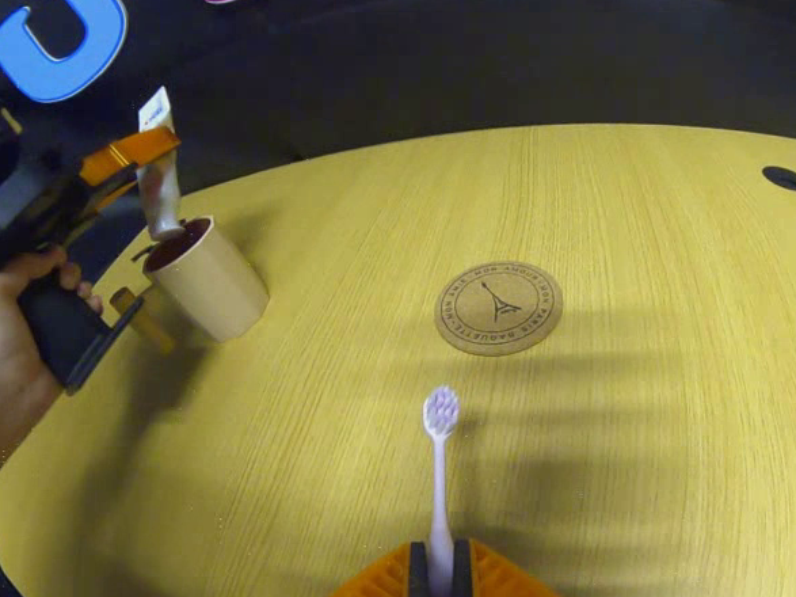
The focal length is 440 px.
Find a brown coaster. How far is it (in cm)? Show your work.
Pixel: (502, 303)
Edge pixels: (437, 309), (560, 309)
Span in the image = 560 - 437 = 123 px
Real span ≈ 9.1 cm
Depth = focal length × real span / span in the image = 440 × 9.1 / 123 = 32.6 cm
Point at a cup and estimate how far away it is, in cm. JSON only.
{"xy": [200, 269], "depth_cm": 31.3}
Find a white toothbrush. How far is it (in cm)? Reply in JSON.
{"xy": [441, 405], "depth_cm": 19.6}
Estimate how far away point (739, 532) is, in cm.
16.8
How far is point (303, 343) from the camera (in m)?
0.349
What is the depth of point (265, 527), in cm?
25.5
